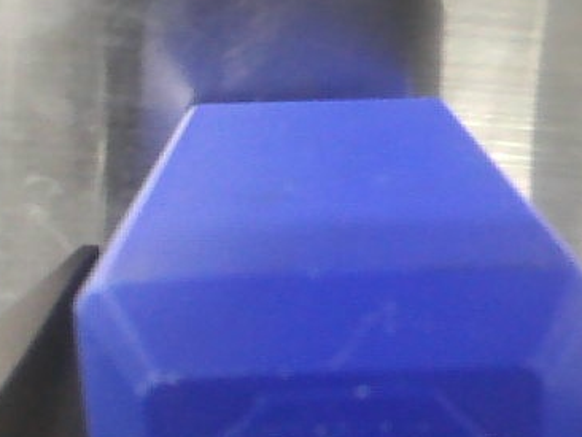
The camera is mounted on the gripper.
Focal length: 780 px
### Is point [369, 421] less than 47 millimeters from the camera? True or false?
False.

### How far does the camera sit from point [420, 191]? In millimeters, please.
Roughly 86 millimeters.

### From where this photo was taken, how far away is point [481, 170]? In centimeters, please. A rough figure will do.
Around 9 centimeters.

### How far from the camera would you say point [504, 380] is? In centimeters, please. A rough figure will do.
I'd say 6 centimeters.

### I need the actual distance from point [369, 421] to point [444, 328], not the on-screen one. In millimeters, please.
About 10 millimeters, straight-line.

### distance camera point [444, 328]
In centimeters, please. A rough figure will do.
The depth is 7 centimeters.

